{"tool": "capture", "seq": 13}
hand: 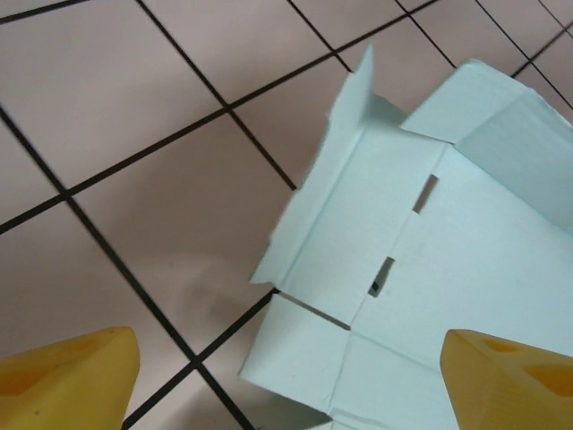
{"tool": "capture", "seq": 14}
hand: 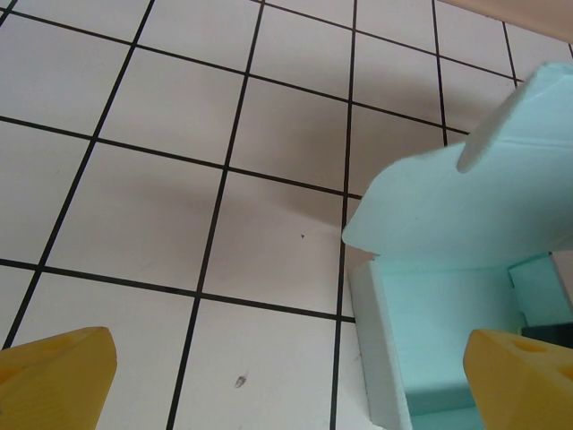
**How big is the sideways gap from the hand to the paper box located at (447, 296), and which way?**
0.127 m right

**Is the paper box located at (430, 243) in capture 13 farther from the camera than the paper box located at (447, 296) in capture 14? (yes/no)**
No

